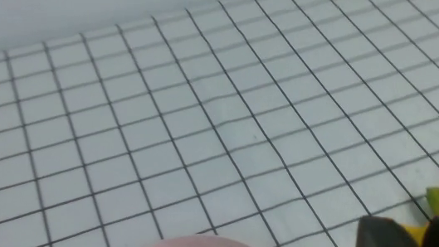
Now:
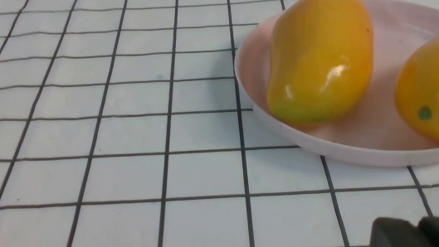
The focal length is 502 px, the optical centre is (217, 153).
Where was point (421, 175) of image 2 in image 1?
out of view
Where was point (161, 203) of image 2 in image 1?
out of view
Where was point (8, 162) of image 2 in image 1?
out of view
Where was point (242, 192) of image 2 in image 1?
out of view
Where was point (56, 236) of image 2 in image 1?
out of view
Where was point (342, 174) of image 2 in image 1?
out of view
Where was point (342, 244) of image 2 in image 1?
out of view
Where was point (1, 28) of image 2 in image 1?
out of view
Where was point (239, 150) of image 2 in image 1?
out of view
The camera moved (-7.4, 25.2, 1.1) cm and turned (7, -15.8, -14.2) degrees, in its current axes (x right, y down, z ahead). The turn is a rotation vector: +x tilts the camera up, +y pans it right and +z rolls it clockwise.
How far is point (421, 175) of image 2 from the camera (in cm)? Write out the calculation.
Same point in image 1: out of view, so can't triangulate
Estimated depth: about 29.6 cm
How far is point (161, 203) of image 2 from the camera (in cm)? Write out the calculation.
Same point in image 1: out of view, so can't triangulate
Estimated depth: about 28.8 cm
